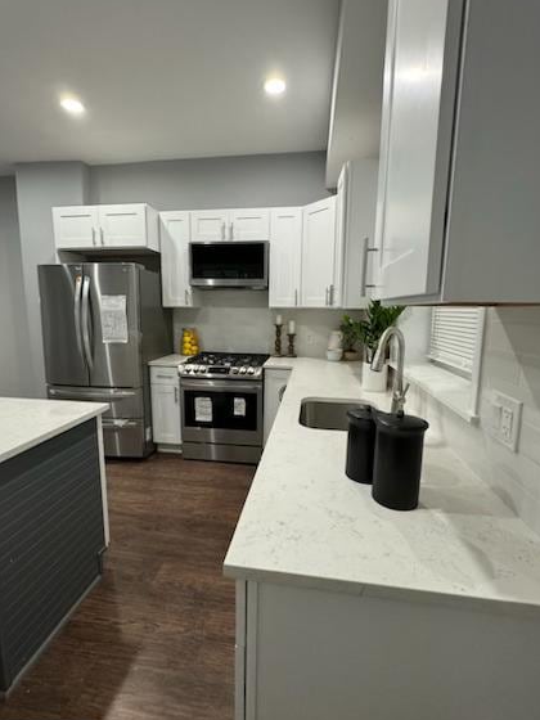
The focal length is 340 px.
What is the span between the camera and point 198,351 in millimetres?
3547

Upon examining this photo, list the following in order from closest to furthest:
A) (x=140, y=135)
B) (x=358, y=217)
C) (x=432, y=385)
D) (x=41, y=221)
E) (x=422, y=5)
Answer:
(x=422, y=5), (x=432, y=385), (x=358, y=217), (x=140, y=135), (x=41, y=221)

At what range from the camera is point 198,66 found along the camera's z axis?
1996 mm

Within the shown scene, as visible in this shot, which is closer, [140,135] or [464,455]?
[464,455]

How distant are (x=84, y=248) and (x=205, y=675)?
327 cm

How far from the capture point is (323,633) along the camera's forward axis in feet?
2.28

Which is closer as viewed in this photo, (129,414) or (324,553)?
(324,553)

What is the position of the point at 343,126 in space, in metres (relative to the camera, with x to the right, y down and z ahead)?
(0.42, -1.34, 1.94)

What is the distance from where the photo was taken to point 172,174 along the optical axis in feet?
11.0

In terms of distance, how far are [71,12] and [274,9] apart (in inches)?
39.0

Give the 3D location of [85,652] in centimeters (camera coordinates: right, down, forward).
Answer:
(-77, 121, 141)

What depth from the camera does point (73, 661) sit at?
1.37m

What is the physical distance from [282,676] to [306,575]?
26 cm

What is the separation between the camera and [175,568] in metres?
1.87

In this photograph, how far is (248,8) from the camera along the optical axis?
5.27 ft

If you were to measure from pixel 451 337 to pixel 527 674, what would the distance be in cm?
121

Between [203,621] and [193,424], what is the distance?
1.70m

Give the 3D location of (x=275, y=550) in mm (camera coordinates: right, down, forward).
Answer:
(12, 406, 727)

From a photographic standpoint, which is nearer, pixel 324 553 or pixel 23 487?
pixel 324 553

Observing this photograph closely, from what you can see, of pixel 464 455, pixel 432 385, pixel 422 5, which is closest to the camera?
pixel 422 5

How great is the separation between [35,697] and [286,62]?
3.20 m

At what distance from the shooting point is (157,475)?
288cm

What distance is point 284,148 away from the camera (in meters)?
3.08
